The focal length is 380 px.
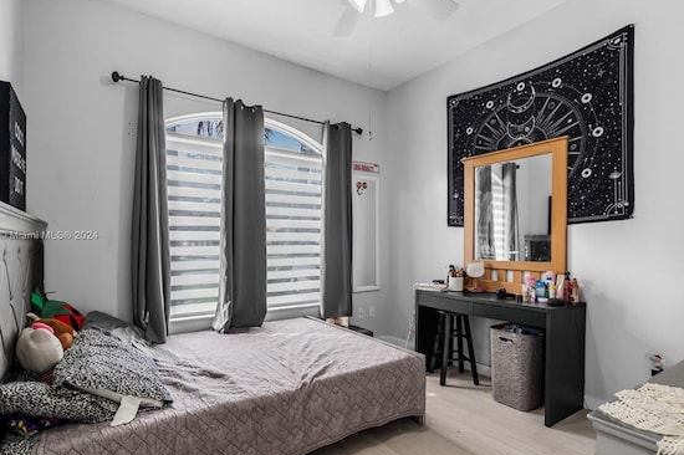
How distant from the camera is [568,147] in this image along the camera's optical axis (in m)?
2.77

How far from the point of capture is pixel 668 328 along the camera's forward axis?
231 cm

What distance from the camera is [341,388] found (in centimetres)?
210

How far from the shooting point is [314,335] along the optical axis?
9.68 ft

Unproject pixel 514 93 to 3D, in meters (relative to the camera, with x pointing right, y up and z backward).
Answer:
(1.38, 1.07, -3.12)

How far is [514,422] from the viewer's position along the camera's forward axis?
2.46m

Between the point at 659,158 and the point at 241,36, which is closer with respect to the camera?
the point at 659,158

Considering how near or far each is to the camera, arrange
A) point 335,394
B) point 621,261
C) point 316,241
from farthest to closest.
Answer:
1. point 316,241
2. point 621,261
3. point 335,394

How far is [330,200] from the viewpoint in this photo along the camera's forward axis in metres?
3.71

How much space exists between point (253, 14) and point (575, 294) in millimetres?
3054

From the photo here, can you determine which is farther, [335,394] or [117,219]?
[117,219]

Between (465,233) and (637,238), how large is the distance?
1.24m

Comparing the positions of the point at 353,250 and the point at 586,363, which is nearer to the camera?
the point at 586,363

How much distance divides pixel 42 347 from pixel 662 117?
3.50m

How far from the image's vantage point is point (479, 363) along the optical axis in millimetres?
3372

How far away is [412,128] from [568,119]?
5.08 ft

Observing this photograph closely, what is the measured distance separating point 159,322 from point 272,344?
2.69 ft

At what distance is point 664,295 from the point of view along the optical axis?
91.9 inches

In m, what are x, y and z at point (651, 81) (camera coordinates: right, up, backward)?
(1.90, 0.90, -2.41)

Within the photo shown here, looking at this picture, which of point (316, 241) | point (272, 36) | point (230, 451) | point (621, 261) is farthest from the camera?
point (316, 241)

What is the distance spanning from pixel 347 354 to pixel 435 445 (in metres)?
0.71

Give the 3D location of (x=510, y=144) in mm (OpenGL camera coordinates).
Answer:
(1362, 666, -3146)

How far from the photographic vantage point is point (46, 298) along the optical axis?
245 centimetres
